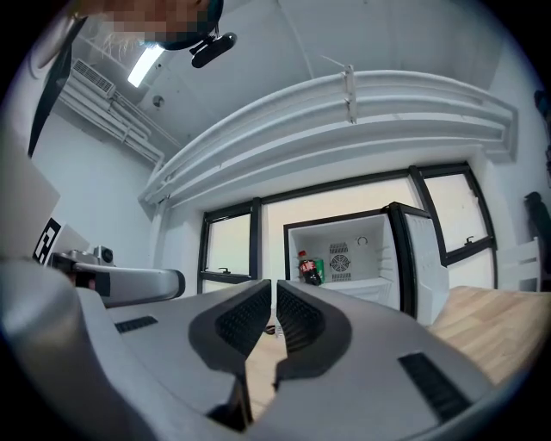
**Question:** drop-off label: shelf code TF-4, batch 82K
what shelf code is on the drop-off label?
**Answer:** shelf code TF-4

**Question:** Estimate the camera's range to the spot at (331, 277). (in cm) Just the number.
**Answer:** 57.0

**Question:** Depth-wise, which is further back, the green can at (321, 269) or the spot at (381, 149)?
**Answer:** spot at (381, 149)

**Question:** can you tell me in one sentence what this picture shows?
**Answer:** a fisheye view past a gripper's jaws of a white room with an open mini fridge holding a couple of drinks, with windows behind it and pipes overhead.

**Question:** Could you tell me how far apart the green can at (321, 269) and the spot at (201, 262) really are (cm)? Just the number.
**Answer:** 161.6

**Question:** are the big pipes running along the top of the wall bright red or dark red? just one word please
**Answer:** white

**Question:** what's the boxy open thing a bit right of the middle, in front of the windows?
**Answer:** it's a small fridge with its door open.

